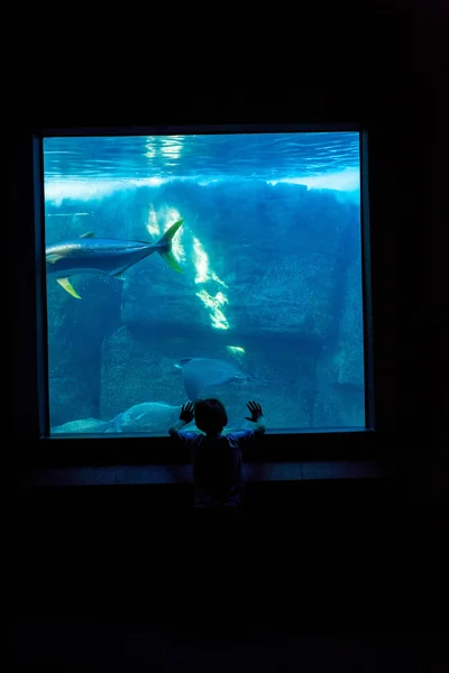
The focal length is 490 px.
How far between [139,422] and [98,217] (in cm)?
972

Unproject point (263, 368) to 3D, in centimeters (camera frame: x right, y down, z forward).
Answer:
(115, 95, 1456)

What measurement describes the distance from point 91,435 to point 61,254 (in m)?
2.48

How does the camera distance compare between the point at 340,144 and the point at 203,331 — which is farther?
the point at 203,331

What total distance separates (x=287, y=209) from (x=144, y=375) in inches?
326

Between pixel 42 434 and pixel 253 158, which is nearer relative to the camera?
pixel 42 434

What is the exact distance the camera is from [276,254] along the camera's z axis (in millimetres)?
17953

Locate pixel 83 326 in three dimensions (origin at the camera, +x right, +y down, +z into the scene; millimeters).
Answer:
(-4482, -304, 15562)

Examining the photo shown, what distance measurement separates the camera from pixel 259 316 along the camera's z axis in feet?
47.3

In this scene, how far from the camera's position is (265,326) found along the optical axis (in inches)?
591

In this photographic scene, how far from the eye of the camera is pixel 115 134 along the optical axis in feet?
11.4

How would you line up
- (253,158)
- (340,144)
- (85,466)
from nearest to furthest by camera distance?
(85,466) → (340,144) → (253,158)

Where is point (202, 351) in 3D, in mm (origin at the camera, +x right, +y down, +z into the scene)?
(-631, 437, 14094)

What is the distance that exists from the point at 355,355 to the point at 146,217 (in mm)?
8159

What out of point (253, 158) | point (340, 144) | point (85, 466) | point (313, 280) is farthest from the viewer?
point (313, 280)

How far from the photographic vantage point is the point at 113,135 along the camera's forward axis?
11.5 ft

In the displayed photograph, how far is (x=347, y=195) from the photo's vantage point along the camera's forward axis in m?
16.5

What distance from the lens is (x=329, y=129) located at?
3.43 meters

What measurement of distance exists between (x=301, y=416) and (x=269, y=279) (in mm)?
4276

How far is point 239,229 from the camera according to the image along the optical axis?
16.9m

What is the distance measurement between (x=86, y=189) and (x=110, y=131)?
39.8 feet

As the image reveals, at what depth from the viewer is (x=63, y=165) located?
11.0m

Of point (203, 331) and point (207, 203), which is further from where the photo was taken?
point (207, 203)
